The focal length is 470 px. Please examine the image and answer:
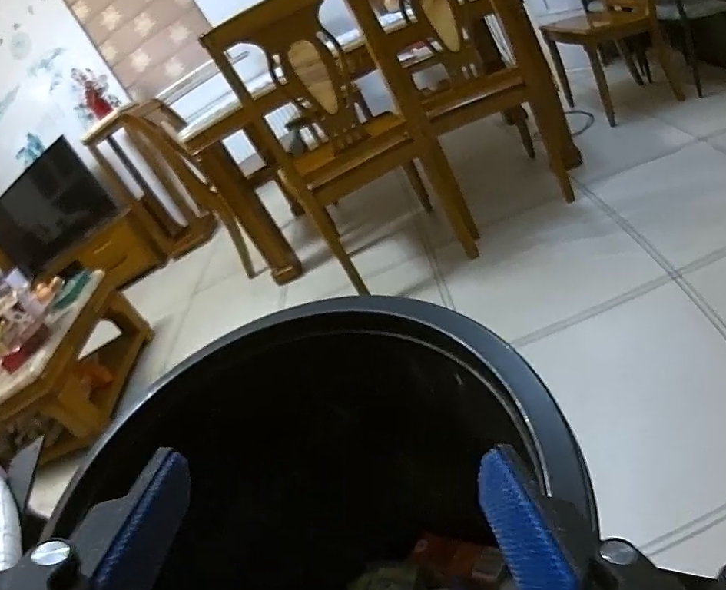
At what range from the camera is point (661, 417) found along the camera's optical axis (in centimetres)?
84.1

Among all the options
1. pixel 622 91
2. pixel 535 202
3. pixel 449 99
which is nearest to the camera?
pixel 449 99

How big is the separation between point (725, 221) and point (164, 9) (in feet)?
11.508

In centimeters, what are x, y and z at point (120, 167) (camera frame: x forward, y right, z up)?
(305.9, -173.5, 96.8)

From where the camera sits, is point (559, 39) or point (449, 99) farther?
point (559, 39)

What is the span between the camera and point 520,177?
1900mm

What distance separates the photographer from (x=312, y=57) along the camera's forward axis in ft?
3.959

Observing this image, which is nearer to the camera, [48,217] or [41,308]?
[41,308]

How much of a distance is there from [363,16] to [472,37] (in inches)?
15.28

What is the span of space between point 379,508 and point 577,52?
125.03 inches

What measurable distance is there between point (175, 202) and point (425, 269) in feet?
7.287

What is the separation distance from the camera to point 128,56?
2926 millimetres

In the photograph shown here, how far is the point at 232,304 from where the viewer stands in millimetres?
2168

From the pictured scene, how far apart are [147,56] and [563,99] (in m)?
2.823

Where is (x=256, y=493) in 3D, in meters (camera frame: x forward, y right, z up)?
(0.314, -0.076, -0.141)

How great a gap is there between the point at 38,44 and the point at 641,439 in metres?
4.264

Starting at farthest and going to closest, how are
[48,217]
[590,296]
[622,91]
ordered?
[48,217] → [622,91] → [590,296]

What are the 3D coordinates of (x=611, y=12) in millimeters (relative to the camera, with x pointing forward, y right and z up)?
(1943, 1329, 1516)

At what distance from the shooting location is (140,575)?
7.8 cm

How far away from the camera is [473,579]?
32.7 centimetres

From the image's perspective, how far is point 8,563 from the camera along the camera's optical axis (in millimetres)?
219

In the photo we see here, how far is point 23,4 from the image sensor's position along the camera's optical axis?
8.168ft
